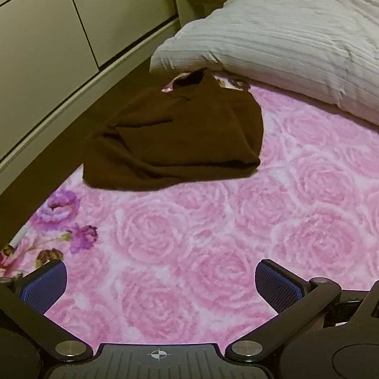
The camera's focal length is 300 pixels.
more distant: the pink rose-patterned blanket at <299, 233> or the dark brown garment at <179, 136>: The dark brown garment
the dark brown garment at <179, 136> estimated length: 364 millimetres
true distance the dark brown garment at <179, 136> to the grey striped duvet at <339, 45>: 406 millimetres
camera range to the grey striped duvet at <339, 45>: 496 millimetres
